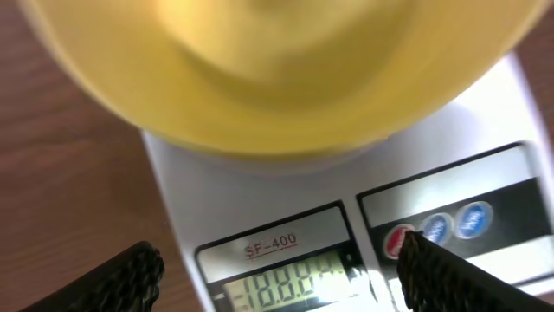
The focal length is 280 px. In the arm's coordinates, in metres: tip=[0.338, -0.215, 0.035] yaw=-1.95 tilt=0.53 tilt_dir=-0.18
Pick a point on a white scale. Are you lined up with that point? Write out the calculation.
White scale: at (289, 230)
Spot straight below the gripper: (283, 241)
Offset right in the picture ≈ 0.003 m
Offset up in the picture ≈ 0.004 m
Picture right, in the arm's axes = (cos(yaw), sin(yaw)) = (cos(-1.95), sin(-1.95)) = (-0.370, -0.929)
Picture up, in the arm's axes = (-sin(yaw), cos(yaw)) = (0.929, -0.370)
Move = offset right * picture right + offset up * picture up = 0.003 * (-0.370, -0.929) + 0.004 * (0.929, -0.370) = (0.003, -0.004) m
Goal = tip + move = (0.338, -0.215) + (0.003, -0.004) = (0.341, -0.219) m
Length of the move = sqrt(0.003^2 + (-0.004)^2) = 0.005 m
Lined up (within 0.02 m)? 0.005 < 0.02, so yes
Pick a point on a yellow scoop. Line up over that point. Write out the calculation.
Yellow scoop: at (253, 78)
Spot straight below the gripper: (283, 241)
Offset right in the picture ≈ -0.009 m
Offset up in the picture ≈ 0.061 m
Picture right, in the arm's axes = (cos(yaw), sin(yaw)) = (cos(-1.95), sin(-1.95)) = (-0.370, -0.929)
Picture up, in the arm's axes = (-sin(yaw), cos(yaw)) = (0.929, -0.370)
Move = offset right * picture right + offset up * picture up = -0.009 * (-0.370, -0.929) + 0.061 * (0.929, -0.370) = (0.060, -0.014) m
Goal = tip + move = (0.338, -0.215) + (0.060, -0.014) = (0.398, -0.229) m
Length of the move = sqrt(0.060^2 + (-0.014)^2) = 0.062 m
Lined up to begin with (within 0.02 m)? 0.062 >= 0.02, so no
